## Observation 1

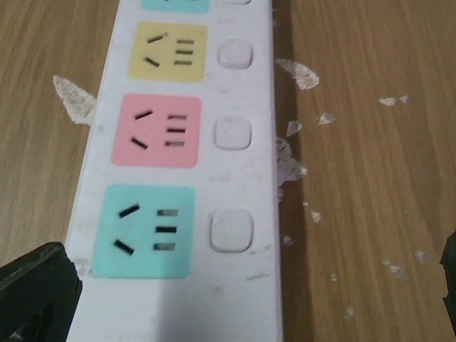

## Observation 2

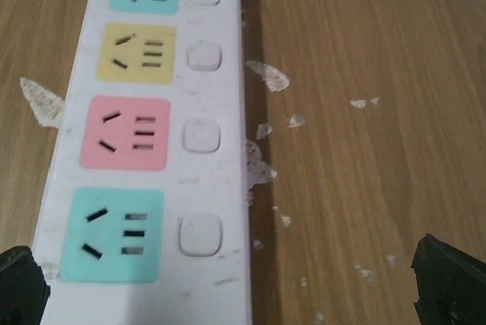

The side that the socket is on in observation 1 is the left.
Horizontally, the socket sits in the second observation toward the left.
